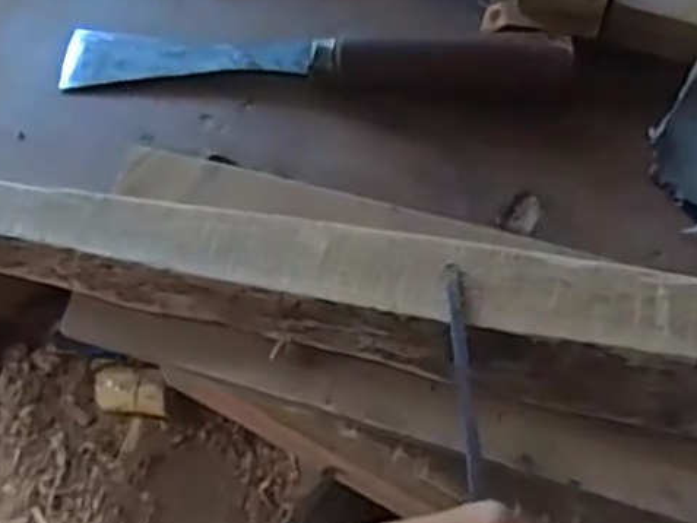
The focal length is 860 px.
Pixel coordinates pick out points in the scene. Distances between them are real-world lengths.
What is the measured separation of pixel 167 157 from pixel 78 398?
0.825 meters

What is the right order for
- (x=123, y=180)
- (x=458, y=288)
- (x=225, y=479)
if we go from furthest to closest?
1. (x=225, y=479)
2. (x=123, y=180)
3. (x=458, y=288)

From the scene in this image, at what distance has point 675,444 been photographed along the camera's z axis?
0.356 m

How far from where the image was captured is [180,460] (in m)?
1.110

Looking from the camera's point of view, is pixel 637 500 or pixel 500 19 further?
pixel 500 19

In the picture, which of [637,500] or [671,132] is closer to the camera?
[637,500]

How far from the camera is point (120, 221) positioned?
1.234ft

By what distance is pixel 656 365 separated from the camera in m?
0.346

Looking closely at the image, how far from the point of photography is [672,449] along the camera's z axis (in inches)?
14.01

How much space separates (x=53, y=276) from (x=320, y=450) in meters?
0.152

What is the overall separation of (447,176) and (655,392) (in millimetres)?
145

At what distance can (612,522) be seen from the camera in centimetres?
36.2

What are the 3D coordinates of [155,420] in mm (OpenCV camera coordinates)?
(-252, 202, 1122)

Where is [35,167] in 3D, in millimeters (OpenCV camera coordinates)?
(-161, -49, 430)

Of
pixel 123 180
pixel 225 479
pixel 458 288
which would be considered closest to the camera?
pixel 458 288

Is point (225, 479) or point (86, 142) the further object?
point (225, 479)

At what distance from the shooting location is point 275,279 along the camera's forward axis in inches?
14.29

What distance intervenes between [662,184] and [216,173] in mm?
217

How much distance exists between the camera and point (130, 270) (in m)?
0.373

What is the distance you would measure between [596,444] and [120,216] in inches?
8.70

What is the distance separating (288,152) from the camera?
44.0 centimetres

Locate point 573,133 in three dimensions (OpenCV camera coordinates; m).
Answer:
(0.113, -0.066, 0.441)

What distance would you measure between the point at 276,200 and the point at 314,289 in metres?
0.067
